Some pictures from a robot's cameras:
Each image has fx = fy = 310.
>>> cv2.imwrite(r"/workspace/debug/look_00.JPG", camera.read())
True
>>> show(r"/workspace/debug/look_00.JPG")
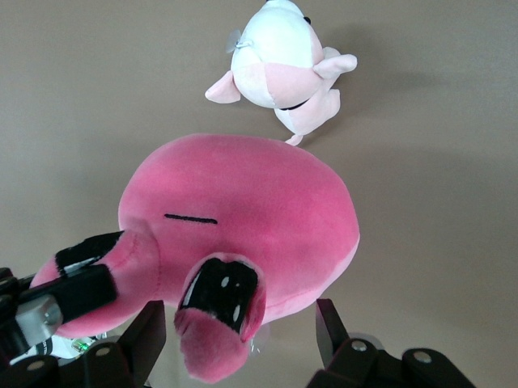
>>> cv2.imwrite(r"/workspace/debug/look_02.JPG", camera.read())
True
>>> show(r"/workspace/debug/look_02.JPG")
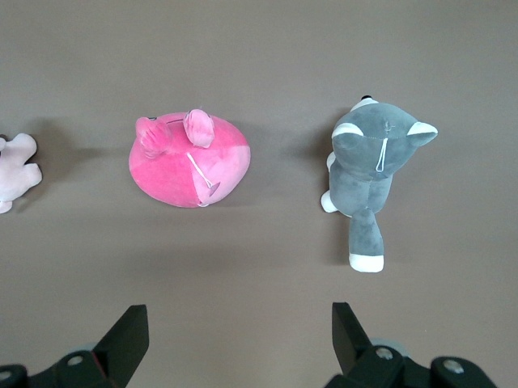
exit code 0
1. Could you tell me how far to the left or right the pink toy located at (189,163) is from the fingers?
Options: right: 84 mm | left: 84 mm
left: 84 mm
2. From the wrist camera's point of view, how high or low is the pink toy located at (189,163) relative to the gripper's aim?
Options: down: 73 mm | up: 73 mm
up: 73 mm
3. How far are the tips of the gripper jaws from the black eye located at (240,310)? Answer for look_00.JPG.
1 mm
